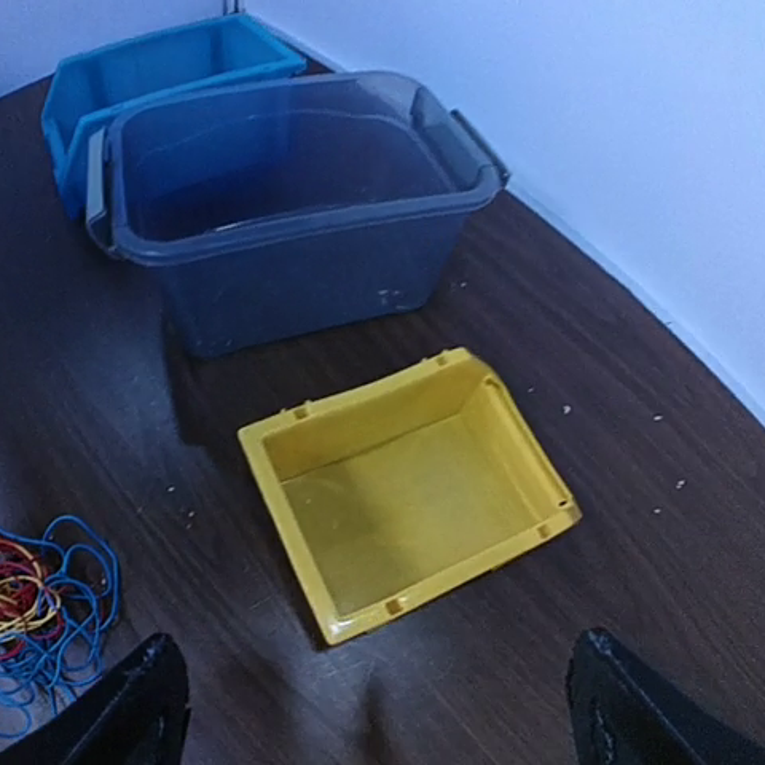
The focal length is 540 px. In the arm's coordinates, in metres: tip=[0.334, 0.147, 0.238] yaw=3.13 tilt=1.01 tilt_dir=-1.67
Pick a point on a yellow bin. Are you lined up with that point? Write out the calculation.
Yellow bin: at (411, 482)
Going straight down, the gripper lands at: (327, 688)
Gap right in the picture ≈ 0.052 m
Gap up in the picture ≈ 0.134 m
Picture right, in the arm's axes = (cos(yaw), sin(yaw)) = (cos(3.13), sin(3.13)) = (-1.000, 0.012)
Picture up, in the arm's axes = (-sin(yaw), cos(yaw)) = (-0.012, -1.000)
Move = gap right * picture right + gap up * picture up = 0.052 * (-1.000, 0.012) + 0.134 * (-0.012, -1.000) = (-0.054, -0.133) m
Goal = tip + move = (0.334, 0.147) + (-0.054, -0.133) = (0.280, 0.014) m
Distance to move = sqrt((-0.054)^2 + (-0.133)^2) = 0.144 m
Lined up (within 0.02 m)? 0.144 >= 0.02, so no
